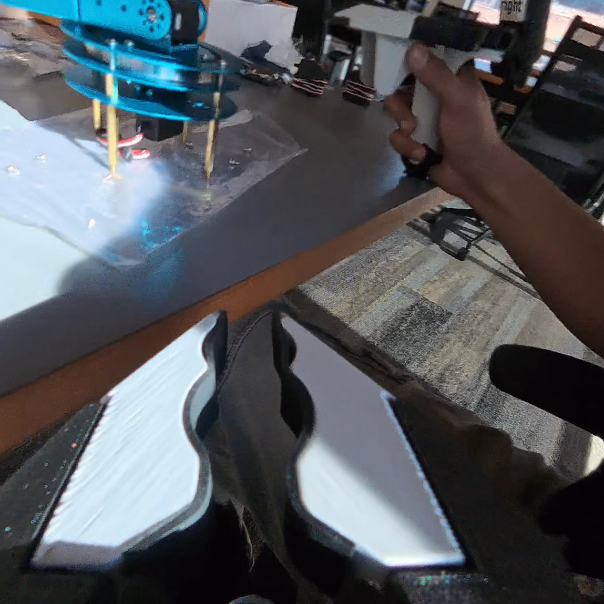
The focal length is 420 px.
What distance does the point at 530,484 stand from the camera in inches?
14.55

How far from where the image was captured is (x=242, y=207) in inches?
12.40

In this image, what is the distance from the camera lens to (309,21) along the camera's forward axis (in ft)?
7.49

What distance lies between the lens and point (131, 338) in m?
0.18

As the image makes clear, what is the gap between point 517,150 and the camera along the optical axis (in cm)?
222.5

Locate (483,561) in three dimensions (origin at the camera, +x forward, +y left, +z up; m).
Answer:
(0.062, -0.027, -0.039)

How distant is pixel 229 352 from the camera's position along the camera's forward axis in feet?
1.12

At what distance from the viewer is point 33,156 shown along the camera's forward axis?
28.4 centimetres

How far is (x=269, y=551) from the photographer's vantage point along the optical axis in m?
0.21

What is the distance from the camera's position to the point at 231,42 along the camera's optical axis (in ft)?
2.11

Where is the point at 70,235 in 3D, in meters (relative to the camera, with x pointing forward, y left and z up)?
(0.225, 0.128, 0.035)

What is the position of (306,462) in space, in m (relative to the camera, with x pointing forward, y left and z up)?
(0.077, 0.000, -0.031)
